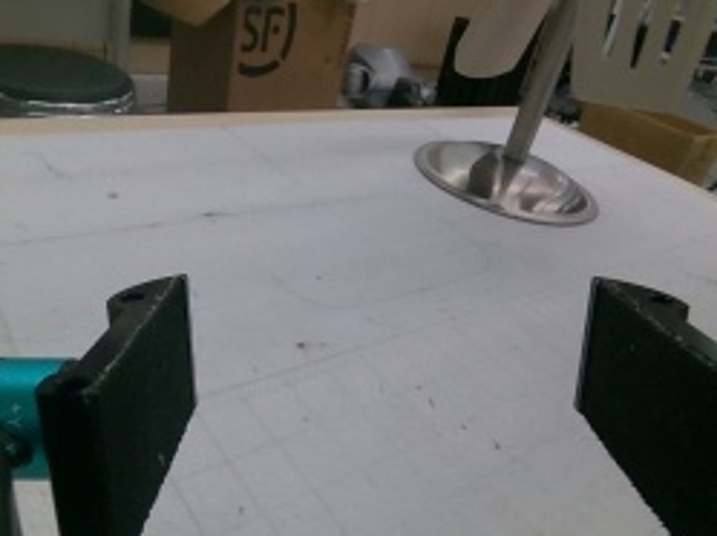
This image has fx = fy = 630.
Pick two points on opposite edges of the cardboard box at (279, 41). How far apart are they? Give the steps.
Physical span ≈ 55.1 cm
Endpoints: (171, 41), (346, 41)
Apparent span = 346 − 171 = 175 px
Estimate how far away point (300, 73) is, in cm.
194.5
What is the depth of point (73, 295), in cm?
26.8
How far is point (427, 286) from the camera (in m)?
0.334
